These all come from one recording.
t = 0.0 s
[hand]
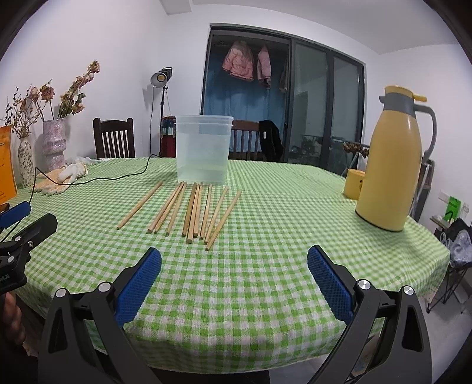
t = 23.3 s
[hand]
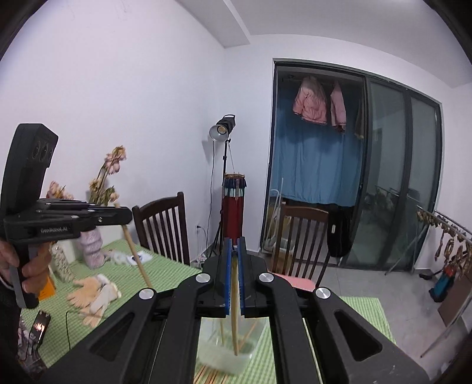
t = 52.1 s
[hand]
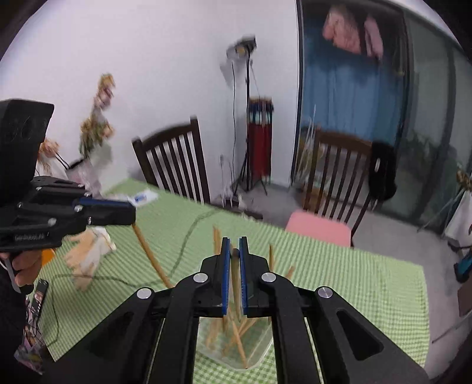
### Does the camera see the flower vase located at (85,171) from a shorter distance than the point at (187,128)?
yes

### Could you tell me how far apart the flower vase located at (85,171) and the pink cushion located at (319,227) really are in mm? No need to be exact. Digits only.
1100

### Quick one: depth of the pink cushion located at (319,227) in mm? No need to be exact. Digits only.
872

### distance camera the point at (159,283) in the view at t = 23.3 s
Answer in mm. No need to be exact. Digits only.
624

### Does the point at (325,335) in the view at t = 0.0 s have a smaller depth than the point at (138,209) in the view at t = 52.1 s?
yes

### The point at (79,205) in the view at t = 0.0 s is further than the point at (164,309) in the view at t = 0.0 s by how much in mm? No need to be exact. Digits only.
155

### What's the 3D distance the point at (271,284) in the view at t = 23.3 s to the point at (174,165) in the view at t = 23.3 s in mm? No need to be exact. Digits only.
1398

